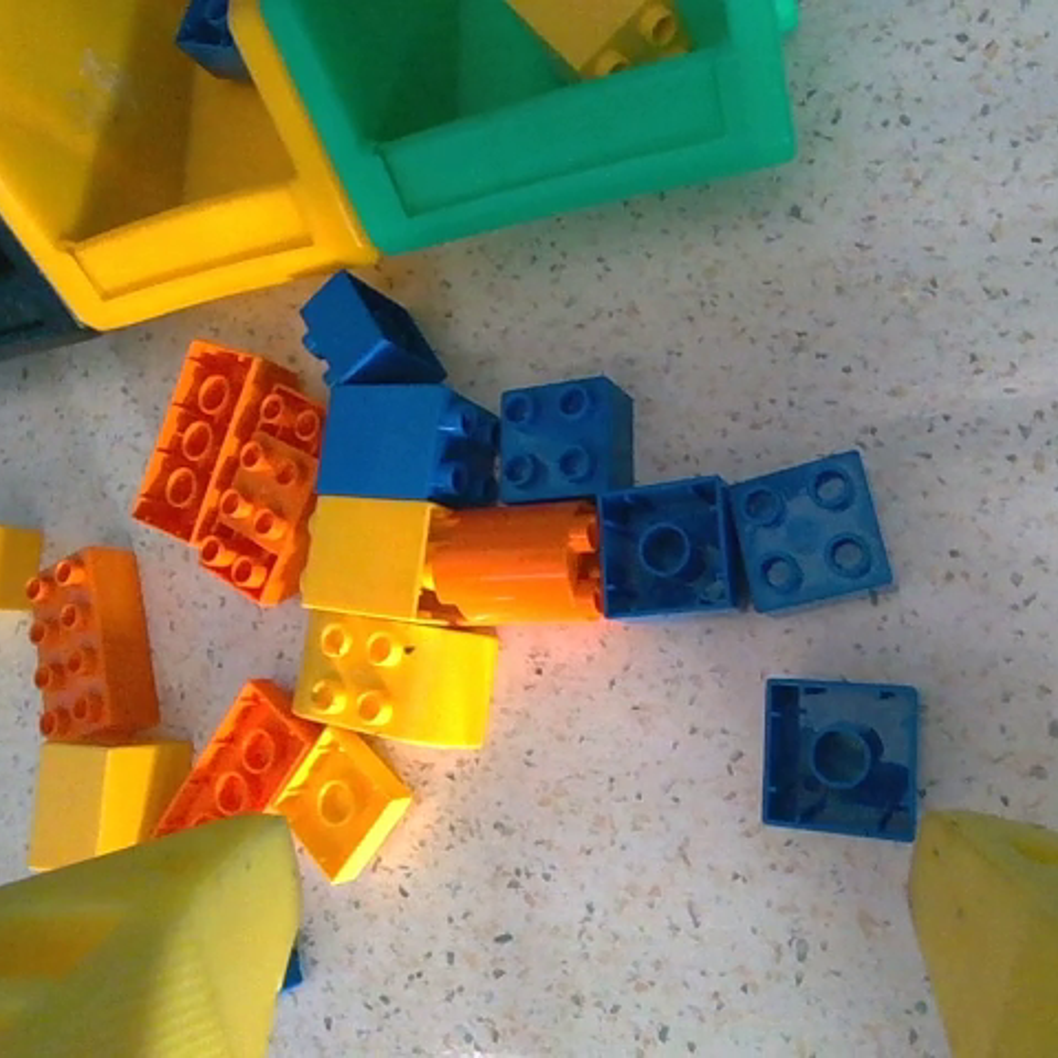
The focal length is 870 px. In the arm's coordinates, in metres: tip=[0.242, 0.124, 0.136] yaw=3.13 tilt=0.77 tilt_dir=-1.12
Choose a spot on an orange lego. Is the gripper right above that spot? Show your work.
Orange lego: pixel (93, 677)
Going straight down, the gripper lands at: (796, 788)
Error right in the picture ≈ -0.228 m
Error up in the picture ≈ 0.030 m
Picture right, in the arm's axes = (cos(yaw), sin(yaw)) = (cos(3.13), sin(3.13)) = (-1.000, 0.012)
Picture up, in the arm's axes = (-sin(yaw), cos(yaw)) = (-0.012, -1.000)
Move = error right · picture right + error up · picture up = -0.228 · (-1.000, 0.012) + 0.030 · (-0.012, -1.000) = (0.228, -0.033) m
New position = tip + move = (0.242, 0.124) + (0.228, -0.033) = (0.470, 0.091) m
Distance to move = √(0.228² + (-0.033)²) = 0.230 m
Lined up (within 0.02 m)? 0.230 ≥ 0.02, so no
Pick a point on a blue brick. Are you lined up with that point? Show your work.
Blue brick: pixel (843, 739)
Going straight down, the gripper lands at: (796, 788)
Error right in the picture ≈ 0.011 m
Error up in the picture ≈ 0.011 m
Picture right, in the arm's axes = (cos(yaw), sin(yaw)) = (cos(3.13), sin(3.13)) = (-1.000, 0.012)
Picture up, in the arm's axes = (-sin(yaw), cos(yaw)) = (-0.012, -1.000)
Move = error right · picture right + error up · picture up = 0.011 · (-1.000, 0.012) + 0.011 · (-0.012, -1.000) = (-0.011, -0.011) m
New position = tip + move = (0.242, 0.124) + (-0.011, -0.011) = (0.231, 0.113) m
Distance to move = √((-0.011)² + (-0.011)²) = 0.016 m
Lined up (within 0.02 m)? 0.016 < 0.02, so yes
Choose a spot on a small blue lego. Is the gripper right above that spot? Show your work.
Small blue lego: pixel (569, 430)
Going straight down, the gripper lands at: (796, 788)
Error right in the picture ≈ -0.053 m
Error up in the picture ≈ 0.089 m
Picture right, in the arm's axes = (cos(yaw), sin(yaw)) = (cos(3.13), sin(3.13)) = (-1.000, 0.012)
Picture up, in the arm's axes = (-sin(yaw), cos(yaw)) = (-0.012, -1.000)
Move = error right · picture right + error up · picture up = -0.053 · (-1.000, 0.012) + 0.089 · (-0.012, -1.000) = (0.052, -0.090) m
New position = tip + move = (0.242, 0.124) + (0.052, -0.090) = (0.294, 0.034) m
Distance to move = √(0.052² + (-0.090)²) = 0.104 m
Lined up (within 0.02 m)? 0.104 ≥ 0.02, so no
